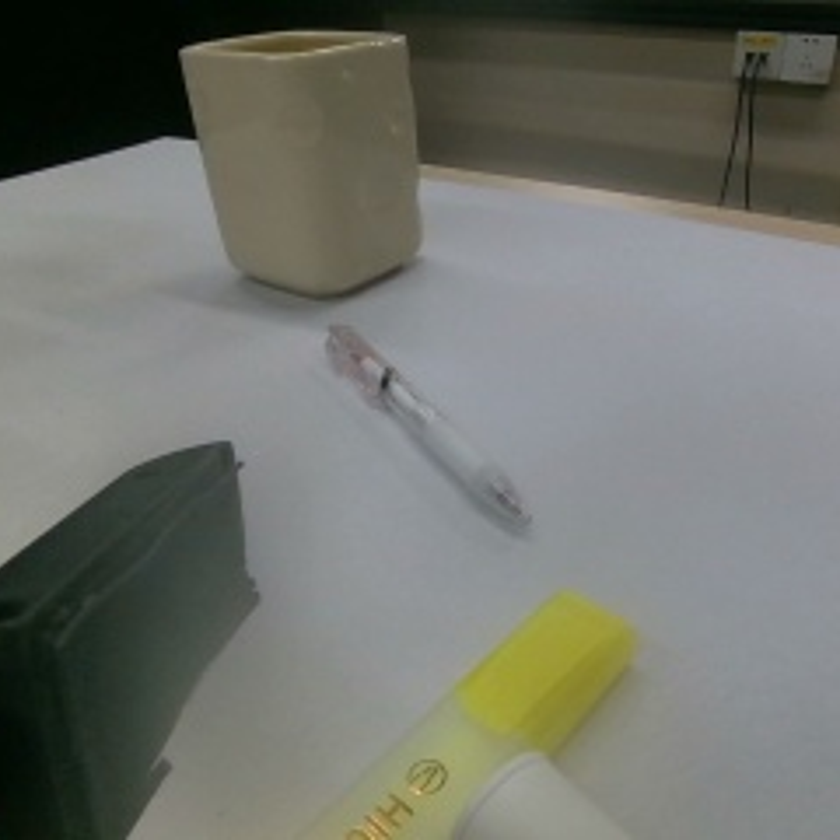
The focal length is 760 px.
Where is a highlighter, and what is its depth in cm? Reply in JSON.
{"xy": [467, 782], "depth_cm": 14.0}
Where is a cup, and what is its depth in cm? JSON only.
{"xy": [299, 96], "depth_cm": 31.2}
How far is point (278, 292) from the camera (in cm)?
36.9
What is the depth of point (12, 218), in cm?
47.3
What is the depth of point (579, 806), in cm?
12.8
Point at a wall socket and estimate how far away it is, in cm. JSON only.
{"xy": [785, 50], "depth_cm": 134.1}
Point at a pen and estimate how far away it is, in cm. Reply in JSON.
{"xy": [386, 393], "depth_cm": 27.8}
